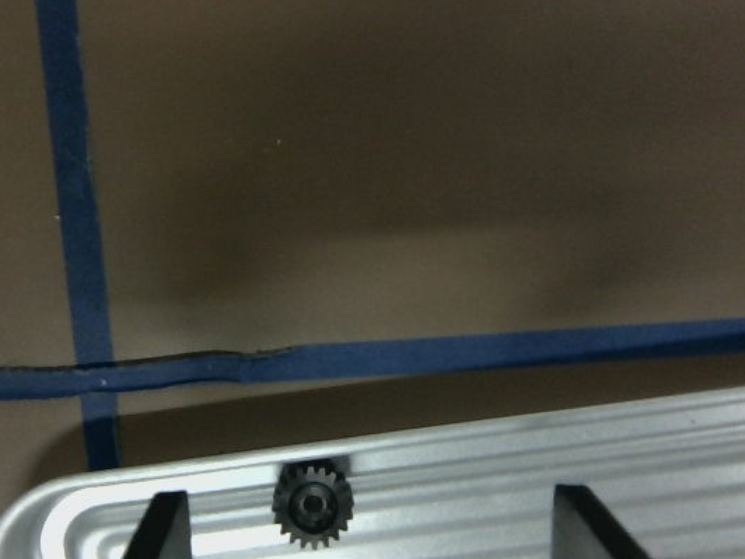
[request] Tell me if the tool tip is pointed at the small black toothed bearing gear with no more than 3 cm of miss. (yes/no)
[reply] Yes.
